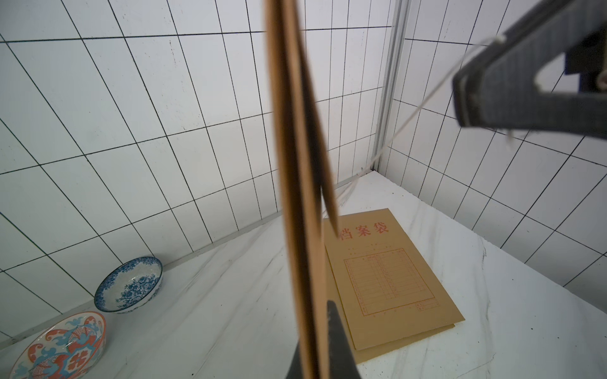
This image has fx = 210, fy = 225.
- What depth would a depth sensor at the camera report for point 131,315? No need to be exact. Write numbers in words.
- Forty-four centimetres.
- Report the depth value at point 209,66. No need to be exact. Write numbers in words.
- Forty-two centimetres.
- For this photo, is point 195,73 or point 132,239 closer to the camera?
- Point 195,73.
- Point 131,315 to point 195,73, how far? No need to be exact. Write numbers in words.
- Forty-eight centimetres.
- Report the depth value at point 105,166. No need to be exact. Write numbers in words.
- Forty centimetres.
- Find the real distance, not the image one, between point 105,166 and point 209,66. No need to be exact. Write numbers in words.
- Twenty-six centimetres.
- Camera-to-point 61,364 range? No need to be exact. Write numbers in words.
- Thirty-six centimetres.
- Say how far point 202,345 is from point 132,239. No need to be exact. Write numbers in words.
- Twenty-eight centimetres.
